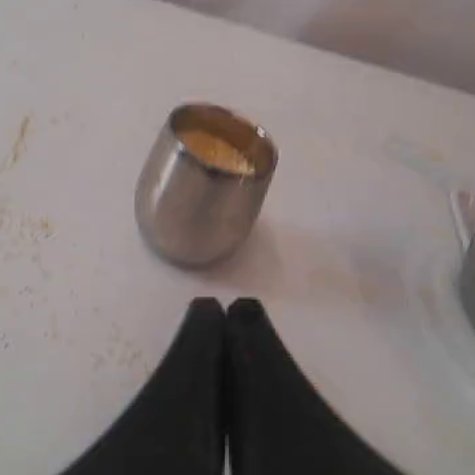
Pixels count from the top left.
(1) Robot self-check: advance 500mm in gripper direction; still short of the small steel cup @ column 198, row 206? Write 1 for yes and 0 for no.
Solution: 0
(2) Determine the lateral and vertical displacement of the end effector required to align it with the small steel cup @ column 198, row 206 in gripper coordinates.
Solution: left by 11mm, then down by 68mm
